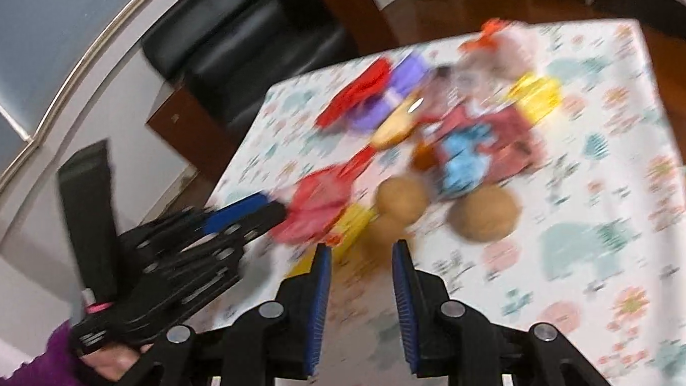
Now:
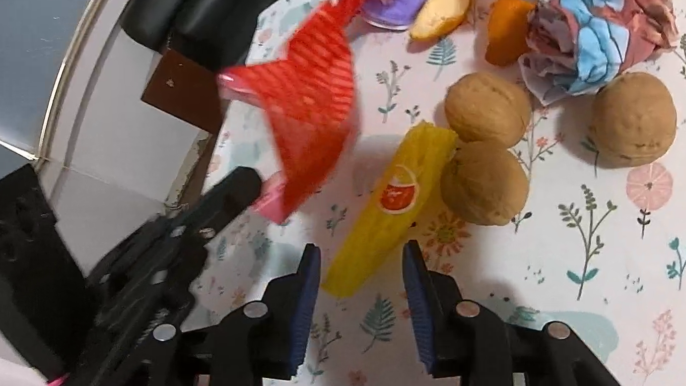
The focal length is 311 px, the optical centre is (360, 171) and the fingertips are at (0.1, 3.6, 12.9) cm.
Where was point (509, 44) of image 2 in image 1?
[425, 158]
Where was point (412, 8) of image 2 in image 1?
[376, 121]
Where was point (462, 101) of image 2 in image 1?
[383, 191]
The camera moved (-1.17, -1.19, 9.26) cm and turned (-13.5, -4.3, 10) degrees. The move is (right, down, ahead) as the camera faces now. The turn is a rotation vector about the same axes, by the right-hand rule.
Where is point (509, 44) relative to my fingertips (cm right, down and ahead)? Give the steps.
In image 1: (425, 158)
Lens distortion: too large to triangulate
Depth ≈ 13.0 cm
Right of the camera ≈ 7.3 cm
Down from the camera ≈ -6.2 cm
Offset = (right, down, depth) - fingertips = (7.3, -6.2, 13.0) - (0.1, 3.6, 12.9) = (7.2, -9.8, 0.1) cm
Would closing now pinch that exact spot? no
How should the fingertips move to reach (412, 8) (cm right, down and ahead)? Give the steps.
In image 1: (376, 121)
Lens distortion: too large to triangulate
Depth ≈ 18.6 cm
Right of the camera ≈ 3.5 cm
Down from the camera ≈ -11.0 cm
Offset = (right, down, depth) - fingertips = (3.5, -11.0, 18.6) - (0.1, 3.6, 12.9) = (3.4, -14.6, 5.7) cm
Would closing now pinch that exact spot? no
